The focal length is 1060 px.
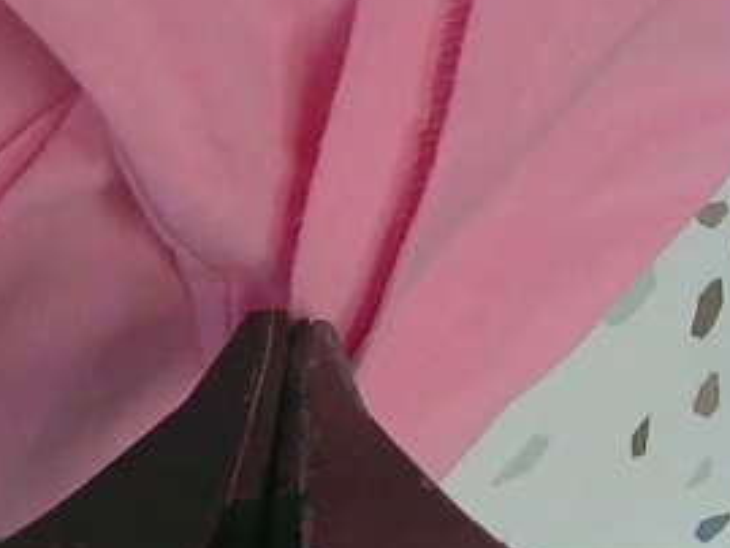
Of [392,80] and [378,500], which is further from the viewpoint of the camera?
[392,80]

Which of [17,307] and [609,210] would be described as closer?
[17,307]

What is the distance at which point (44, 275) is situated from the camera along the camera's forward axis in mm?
153

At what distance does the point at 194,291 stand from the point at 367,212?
0.030 m

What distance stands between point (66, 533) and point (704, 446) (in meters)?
0.205

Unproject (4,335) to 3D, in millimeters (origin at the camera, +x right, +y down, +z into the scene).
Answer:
(-52, 9, 153)

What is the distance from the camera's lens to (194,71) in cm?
14.6

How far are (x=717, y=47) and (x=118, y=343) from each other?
4.80 inches

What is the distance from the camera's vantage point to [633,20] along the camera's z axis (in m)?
0.176

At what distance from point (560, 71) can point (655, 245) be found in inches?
2.17

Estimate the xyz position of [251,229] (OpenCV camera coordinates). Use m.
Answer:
(-0.017, -0.007, 0.158)

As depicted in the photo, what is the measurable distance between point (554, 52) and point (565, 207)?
37 millimetres

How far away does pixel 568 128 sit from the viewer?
0.624ft

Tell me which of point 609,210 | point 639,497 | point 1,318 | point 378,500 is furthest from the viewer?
point 639,497

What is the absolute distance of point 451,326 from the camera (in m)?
0.192

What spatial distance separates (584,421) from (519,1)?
0.334 feet

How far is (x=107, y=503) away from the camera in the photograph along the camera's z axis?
0.084 meters

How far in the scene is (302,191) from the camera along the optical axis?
0.162 metres

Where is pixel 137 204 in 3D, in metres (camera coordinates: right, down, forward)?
(-0.034, -0.010, 0.156)

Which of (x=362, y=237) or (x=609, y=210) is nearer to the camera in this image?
(x=362, y=237)

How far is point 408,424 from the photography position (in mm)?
194

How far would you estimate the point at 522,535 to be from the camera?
23.3 cm

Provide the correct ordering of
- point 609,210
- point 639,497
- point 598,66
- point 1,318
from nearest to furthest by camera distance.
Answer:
point 1,318
point 598,66
point 609,210
point 639,497
